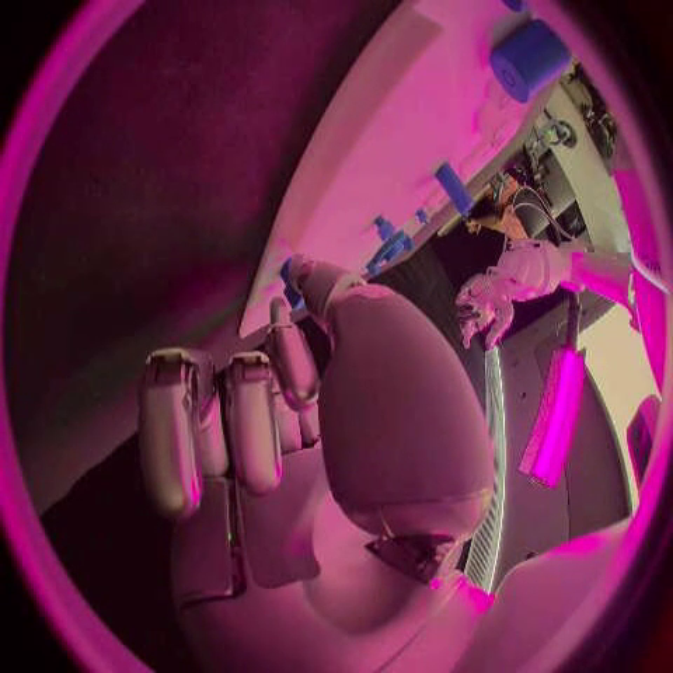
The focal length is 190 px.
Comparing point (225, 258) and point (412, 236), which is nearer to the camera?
point (225, 258)

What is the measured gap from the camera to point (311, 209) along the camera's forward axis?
8.5 cm

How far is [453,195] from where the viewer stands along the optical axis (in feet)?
0.403

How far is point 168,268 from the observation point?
0.067 m

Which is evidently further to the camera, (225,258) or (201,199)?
(225,258)

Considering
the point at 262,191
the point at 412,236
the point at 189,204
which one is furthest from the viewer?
the point at 412,236

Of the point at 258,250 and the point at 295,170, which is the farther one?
the point at 258,250

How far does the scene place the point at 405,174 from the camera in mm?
103

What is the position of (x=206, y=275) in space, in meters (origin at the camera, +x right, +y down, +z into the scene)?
(-0.071, -0.028, 0.092)

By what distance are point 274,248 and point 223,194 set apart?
0.150 feet

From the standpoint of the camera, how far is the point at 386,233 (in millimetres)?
132

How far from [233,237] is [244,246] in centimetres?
1.2

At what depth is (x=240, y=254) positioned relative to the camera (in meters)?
0.100

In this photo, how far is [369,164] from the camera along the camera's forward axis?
76 mm

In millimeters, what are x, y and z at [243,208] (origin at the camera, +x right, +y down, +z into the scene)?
(-42, -48, 75)

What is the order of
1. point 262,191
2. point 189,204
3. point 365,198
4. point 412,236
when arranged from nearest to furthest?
point 189,204, point 262,191, point 365,198, point 412,236

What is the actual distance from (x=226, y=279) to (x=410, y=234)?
0.364m

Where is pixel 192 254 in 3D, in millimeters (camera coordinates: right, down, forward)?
(-67, -32, 73)

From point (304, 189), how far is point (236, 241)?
0.043m

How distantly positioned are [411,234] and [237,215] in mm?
382

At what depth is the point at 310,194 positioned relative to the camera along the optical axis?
80 mm

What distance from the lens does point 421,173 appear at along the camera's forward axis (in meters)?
0.112
